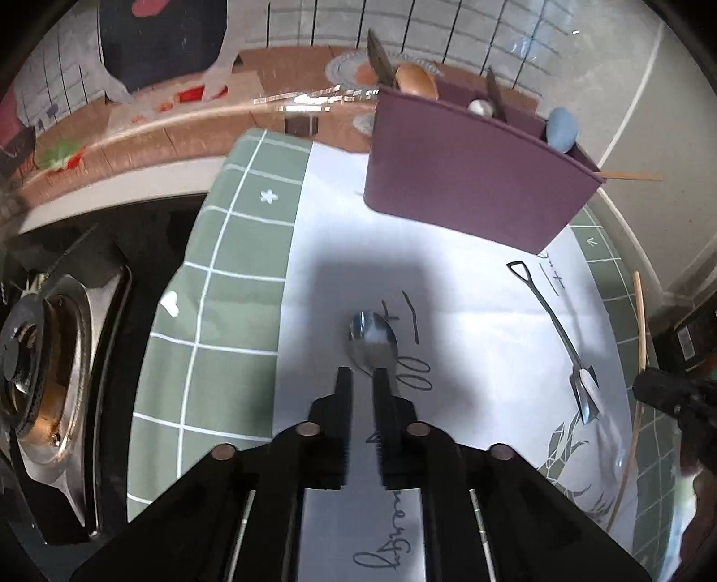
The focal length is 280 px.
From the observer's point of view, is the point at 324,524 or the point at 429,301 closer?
the point at 324,524

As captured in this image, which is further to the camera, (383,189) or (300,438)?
(383,189)

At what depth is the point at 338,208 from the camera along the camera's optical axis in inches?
8.19

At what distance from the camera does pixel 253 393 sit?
0.433 feet

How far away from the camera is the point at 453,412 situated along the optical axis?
143 mm

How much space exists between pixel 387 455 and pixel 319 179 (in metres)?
0.217

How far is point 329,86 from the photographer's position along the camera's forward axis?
20.0cm

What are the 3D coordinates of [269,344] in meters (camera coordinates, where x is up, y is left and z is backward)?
(-0.023, 0.050, -0.147)

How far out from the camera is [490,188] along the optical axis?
0.570 ft

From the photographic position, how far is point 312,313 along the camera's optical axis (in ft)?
0.524

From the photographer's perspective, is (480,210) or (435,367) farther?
(480,210)

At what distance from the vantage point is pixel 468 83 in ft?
0.627

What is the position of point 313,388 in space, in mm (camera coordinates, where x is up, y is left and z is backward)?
(-46, 24, -140)

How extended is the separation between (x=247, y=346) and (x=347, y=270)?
0.079 m

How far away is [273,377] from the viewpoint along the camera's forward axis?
0.455ft

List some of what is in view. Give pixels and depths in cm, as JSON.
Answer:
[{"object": "steel spoon", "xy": [373, 343], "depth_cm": 15.5}]

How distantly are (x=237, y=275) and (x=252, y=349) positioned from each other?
48mm

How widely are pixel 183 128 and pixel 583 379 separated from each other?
0.435 m
